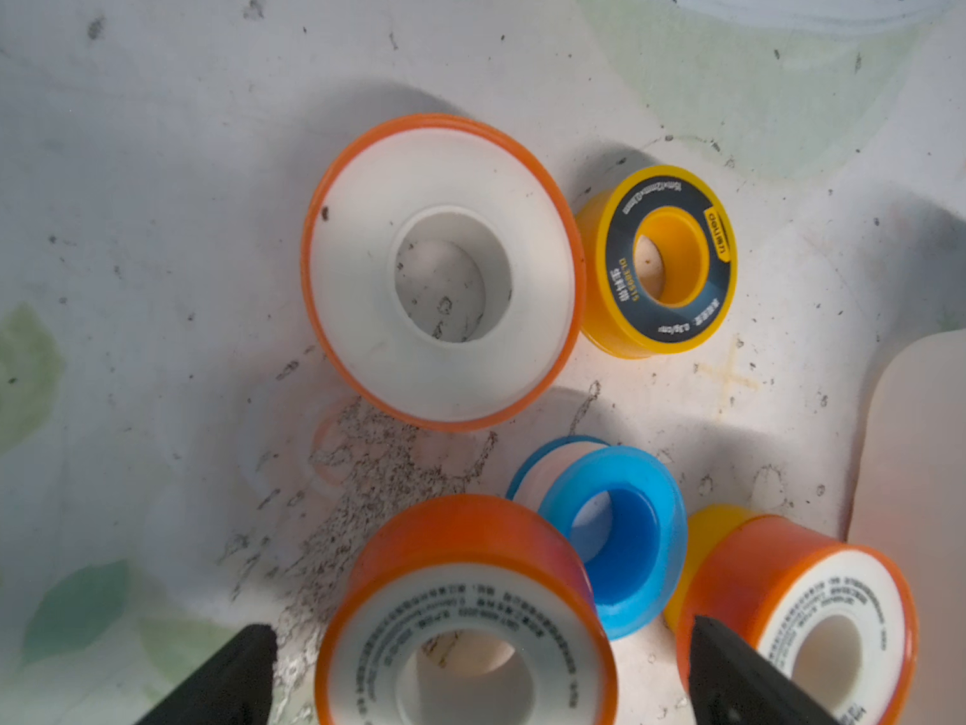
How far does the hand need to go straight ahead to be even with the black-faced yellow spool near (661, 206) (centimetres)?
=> 7.9 cm
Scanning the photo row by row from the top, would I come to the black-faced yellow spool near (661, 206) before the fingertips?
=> Yes
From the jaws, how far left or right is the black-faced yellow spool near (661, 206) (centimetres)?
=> Right 5.6 cm
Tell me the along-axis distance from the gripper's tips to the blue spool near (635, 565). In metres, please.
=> 0.035 m
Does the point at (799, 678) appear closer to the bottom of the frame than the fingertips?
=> Yes
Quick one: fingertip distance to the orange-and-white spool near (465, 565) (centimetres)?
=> 1.4 cm
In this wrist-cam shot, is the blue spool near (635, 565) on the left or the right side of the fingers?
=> Right
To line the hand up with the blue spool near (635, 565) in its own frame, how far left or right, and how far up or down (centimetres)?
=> Right 5.0 cm and down 2.2 cm
